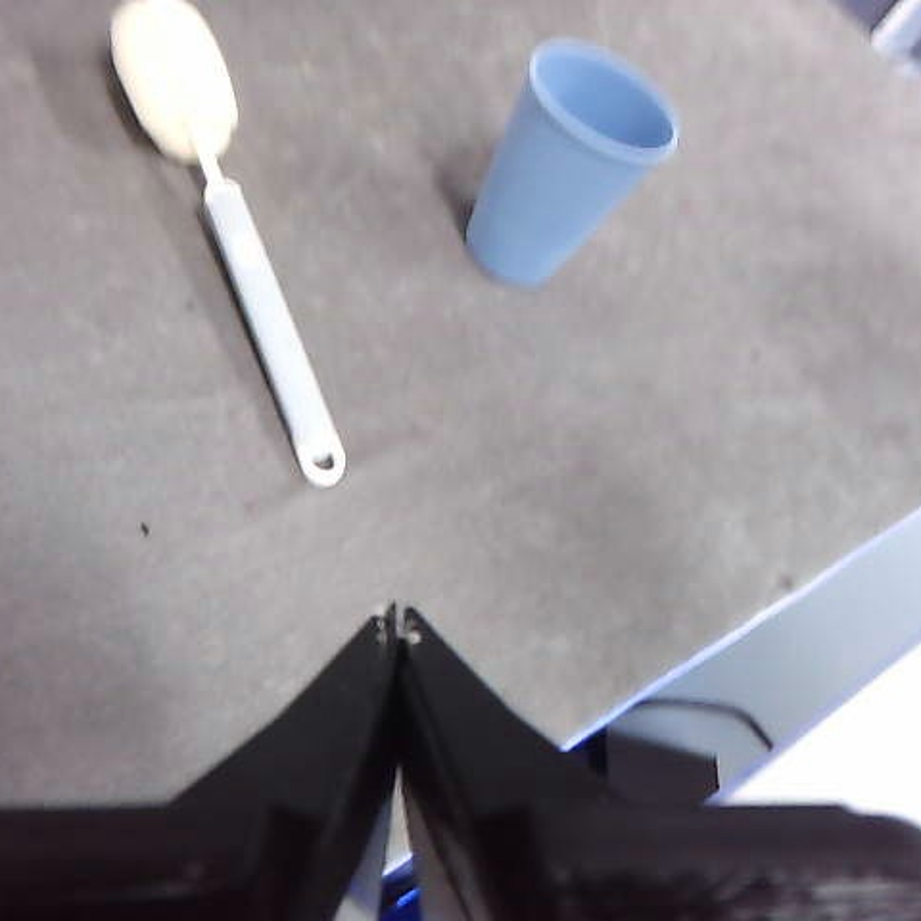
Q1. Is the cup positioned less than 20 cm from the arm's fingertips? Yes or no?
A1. no

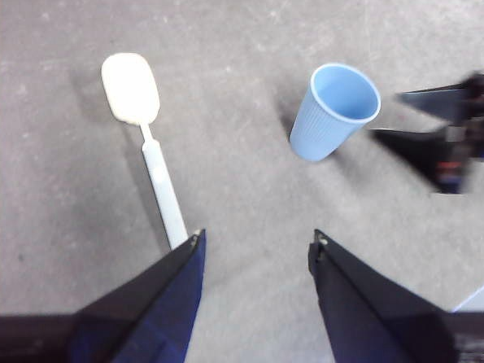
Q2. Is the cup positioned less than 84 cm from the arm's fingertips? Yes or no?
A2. yes

